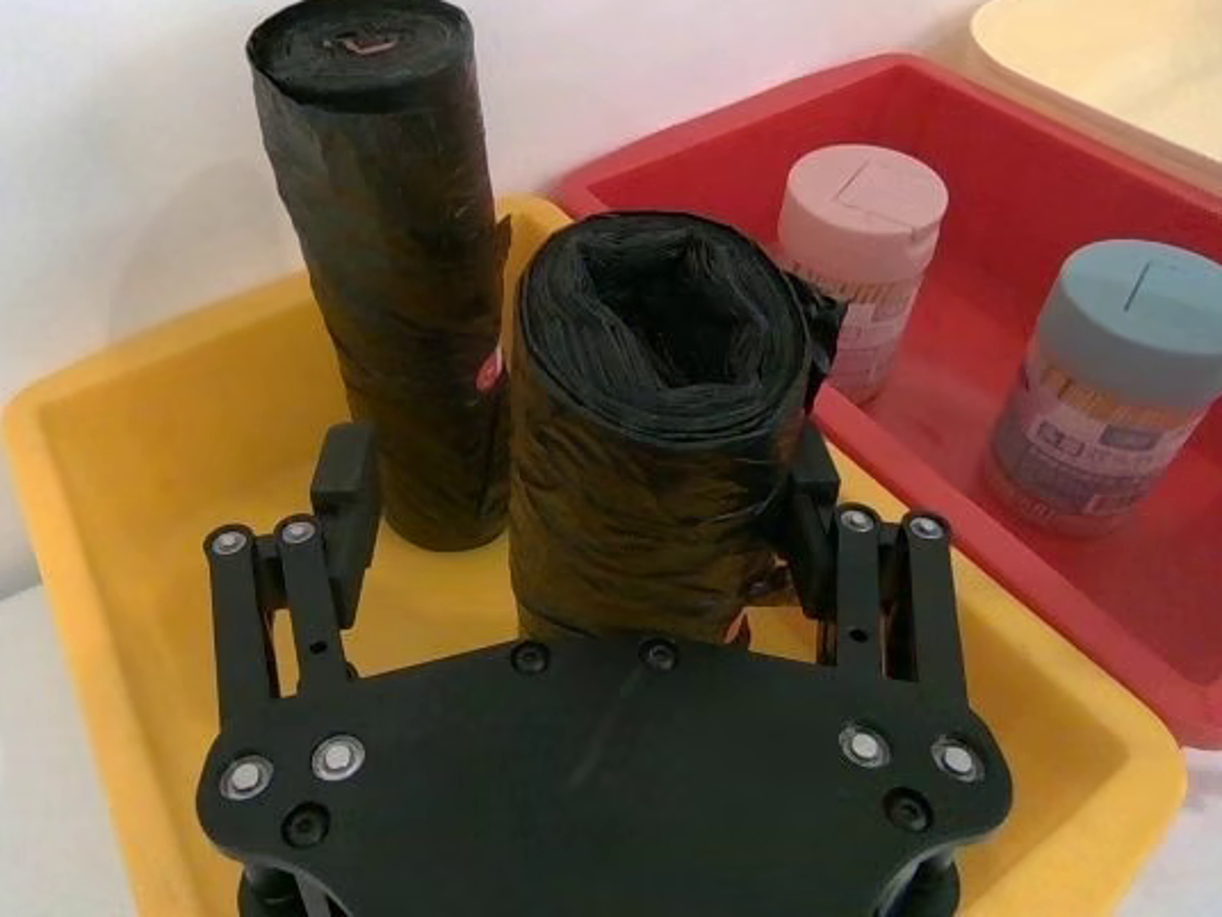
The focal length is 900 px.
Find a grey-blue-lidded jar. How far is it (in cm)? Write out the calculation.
Pixel: (1129, 382)
Edge pixels: (1034, 519), (1189, 252)
Apparent size = √((1189 − 1034)² + (519 − 252)²) = 309 px
Real size ≈ 9.1 cm
Depth = focal length × real size ÷ apparent size = 900 × 9.1 ÷ 309 = 26.5 cm
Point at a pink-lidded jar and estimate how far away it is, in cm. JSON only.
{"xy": [860, 242], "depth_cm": 28.0}
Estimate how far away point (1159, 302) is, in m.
0.243
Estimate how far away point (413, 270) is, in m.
0.206
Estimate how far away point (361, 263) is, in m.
0.202
